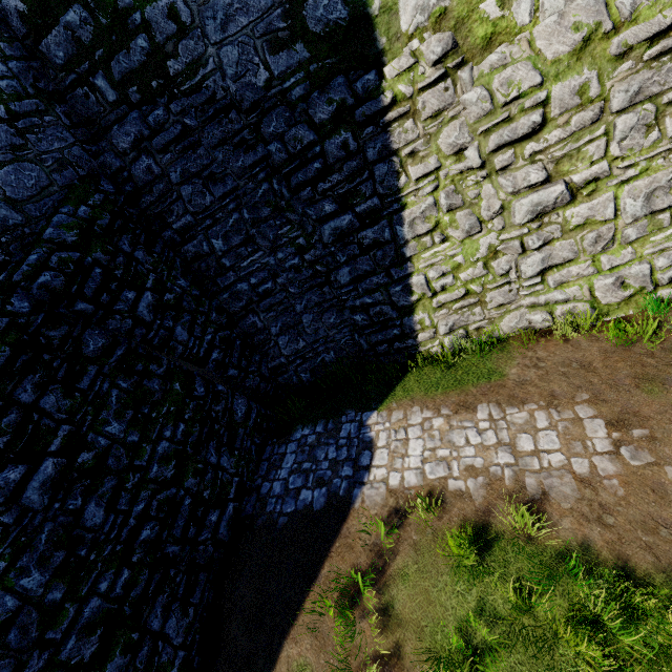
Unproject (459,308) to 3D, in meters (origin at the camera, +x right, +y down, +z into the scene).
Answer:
(2.67, -0.60, 7.27)

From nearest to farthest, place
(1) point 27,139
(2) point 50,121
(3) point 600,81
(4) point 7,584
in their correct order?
1. (4) point 7,584
2. (3) point 600,81
3. (1) point 27,139
4. (2) point 50,121

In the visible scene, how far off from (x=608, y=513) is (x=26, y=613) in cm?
728

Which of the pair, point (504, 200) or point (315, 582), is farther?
point (504, 200)

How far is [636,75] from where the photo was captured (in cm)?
495

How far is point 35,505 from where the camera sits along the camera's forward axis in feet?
14.5

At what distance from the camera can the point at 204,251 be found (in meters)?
7.55

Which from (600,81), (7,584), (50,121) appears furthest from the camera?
(50,121)

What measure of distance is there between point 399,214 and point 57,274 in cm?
601

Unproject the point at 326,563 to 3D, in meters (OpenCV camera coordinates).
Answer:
(-0.16, 3.58, 5.29)

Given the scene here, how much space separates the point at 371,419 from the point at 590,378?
4.00 m

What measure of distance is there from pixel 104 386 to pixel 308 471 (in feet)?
13.0

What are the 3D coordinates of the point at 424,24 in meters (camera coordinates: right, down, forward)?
(1.39, -4.88, 5.27)

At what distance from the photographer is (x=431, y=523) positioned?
5.08 m

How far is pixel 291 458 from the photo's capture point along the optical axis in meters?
7.25

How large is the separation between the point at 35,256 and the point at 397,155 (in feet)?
20.7

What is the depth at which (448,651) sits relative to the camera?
4.16 metres

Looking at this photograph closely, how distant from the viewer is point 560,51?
4.98 m

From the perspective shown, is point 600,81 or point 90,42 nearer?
point 600,81

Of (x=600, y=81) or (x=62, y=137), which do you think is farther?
(x=62, y=137)

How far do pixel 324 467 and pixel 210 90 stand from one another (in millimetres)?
7505

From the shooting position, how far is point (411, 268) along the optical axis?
702 centimetres

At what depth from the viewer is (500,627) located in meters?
4.01
